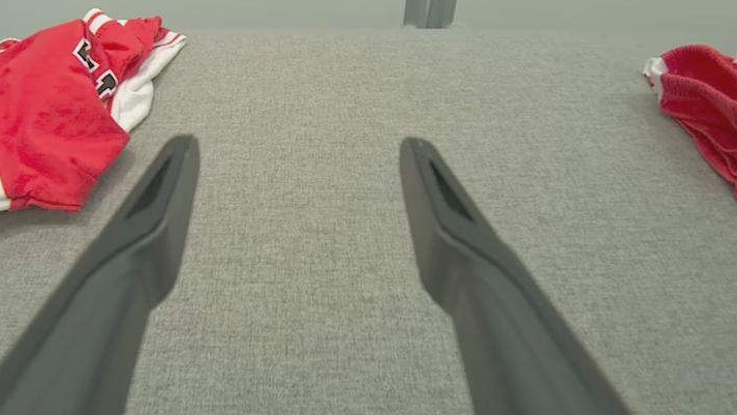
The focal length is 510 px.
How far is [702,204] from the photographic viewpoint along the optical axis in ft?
0.92

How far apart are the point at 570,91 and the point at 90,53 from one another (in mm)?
314

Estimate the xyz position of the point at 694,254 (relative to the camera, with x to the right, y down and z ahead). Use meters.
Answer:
(0.146, 0.019, 0.257)

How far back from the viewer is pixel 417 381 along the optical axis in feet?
0.66

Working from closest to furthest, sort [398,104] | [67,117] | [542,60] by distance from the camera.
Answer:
[67,117]
[398,104]
[542,60]

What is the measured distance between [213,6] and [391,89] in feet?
1.55

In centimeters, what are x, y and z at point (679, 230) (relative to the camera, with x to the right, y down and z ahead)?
(14.6, 0.9, 26.7)

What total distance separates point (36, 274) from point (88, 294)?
18.4 centimetres

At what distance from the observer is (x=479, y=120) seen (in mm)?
321

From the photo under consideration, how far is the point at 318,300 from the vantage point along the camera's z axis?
0.22m

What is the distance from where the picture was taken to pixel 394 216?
255mm

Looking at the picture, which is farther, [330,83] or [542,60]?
[542,60]

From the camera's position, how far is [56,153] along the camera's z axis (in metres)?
0.22

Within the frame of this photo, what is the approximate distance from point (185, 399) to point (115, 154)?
0.13 meters

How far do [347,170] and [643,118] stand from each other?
0.19 meters

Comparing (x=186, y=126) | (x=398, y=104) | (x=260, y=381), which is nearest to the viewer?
(x=260, y=381)

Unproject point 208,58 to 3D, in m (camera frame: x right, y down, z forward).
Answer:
(-0.124, -0.115, 0.370)

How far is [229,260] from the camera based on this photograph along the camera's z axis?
22.7 centimetres

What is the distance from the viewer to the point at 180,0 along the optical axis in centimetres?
67.1

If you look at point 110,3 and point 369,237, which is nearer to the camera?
point 369,237

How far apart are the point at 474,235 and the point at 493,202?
19.0cm

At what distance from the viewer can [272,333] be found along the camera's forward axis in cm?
20.6

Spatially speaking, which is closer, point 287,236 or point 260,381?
point 260,381
